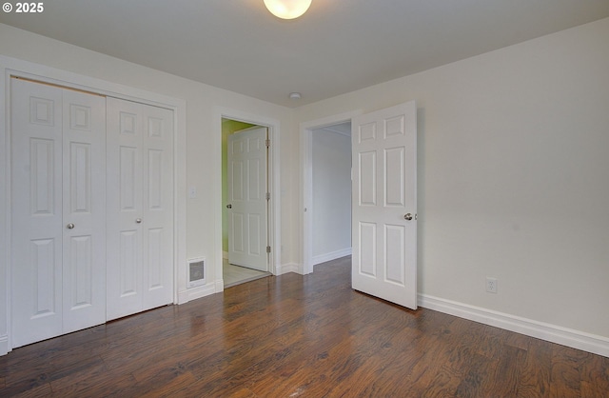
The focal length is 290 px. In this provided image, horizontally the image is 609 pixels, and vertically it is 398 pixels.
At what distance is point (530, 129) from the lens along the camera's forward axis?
234cm

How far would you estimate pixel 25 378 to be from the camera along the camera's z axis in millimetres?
1820

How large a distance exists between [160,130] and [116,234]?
1.09m

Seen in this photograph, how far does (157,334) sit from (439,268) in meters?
2.63

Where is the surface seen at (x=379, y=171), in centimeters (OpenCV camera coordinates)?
(80, -29, 310)

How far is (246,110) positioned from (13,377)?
311 cm

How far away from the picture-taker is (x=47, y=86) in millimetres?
2295

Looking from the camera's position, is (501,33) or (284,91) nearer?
(501,33)

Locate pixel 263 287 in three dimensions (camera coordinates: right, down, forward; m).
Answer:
(-0.51, 1.09, 3.57)

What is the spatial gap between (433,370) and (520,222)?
1423mm

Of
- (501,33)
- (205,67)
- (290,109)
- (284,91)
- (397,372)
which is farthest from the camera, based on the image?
(290,109)

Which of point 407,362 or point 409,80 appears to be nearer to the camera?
point 407,362

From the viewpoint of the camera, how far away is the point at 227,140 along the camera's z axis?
4703 millimetres

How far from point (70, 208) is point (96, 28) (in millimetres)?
1443

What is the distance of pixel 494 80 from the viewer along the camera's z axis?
2512 millimetres

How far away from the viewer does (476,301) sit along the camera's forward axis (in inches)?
103

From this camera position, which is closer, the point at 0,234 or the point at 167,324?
the point at 0,234

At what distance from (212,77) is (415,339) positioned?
314 cm

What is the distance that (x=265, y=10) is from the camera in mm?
1947

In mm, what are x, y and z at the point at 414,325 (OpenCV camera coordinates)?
(966, 1108, 2531)

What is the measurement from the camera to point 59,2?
6.15 feet

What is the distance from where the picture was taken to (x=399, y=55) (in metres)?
2.58

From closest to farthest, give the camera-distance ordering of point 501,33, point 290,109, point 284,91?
point 501,33, point 284,91, point 290,109
